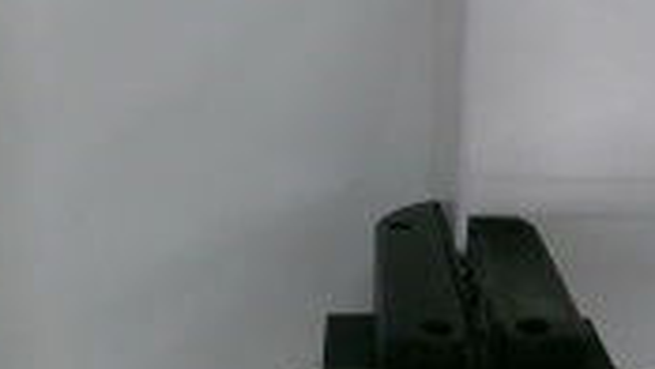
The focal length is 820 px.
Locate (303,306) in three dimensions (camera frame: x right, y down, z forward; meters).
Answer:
(-0.003, 0.018, 0.117)

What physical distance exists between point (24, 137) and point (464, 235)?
2.50 inches

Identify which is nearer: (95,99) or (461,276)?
(461,276)

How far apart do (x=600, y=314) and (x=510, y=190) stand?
0.91 inches

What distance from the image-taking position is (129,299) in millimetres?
118

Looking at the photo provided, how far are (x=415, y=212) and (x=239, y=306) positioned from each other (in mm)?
31

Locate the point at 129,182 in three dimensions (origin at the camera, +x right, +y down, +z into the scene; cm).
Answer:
(-2.7, 0.0, 11.6)

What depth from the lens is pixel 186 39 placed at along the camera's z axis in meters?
0.113

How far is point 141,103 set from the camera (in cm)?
11.4

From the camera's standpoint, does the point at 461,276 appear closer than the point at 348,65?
Yes

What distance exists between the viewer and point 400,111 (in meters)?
0.112

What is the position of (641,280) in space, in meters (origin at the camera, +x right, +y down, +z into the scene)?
(0.045, 0.014, 0.113)

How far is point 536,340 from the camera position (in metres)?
0.071

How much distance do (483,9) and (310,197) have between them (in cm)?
3.5

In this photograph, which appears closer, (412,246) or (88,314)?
(412,246)

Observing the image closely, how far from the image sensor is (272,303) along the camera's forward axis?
11.7 centimetres

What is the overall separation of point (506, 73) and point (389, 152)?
0.75 inches

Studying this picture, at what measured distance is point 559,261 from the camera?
0.371ft

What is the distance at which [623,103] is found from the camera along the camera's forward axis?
0.109 metres

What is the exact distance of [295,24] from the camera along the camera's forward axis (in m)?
0.111

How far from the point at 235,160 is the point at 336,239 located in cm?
1.8
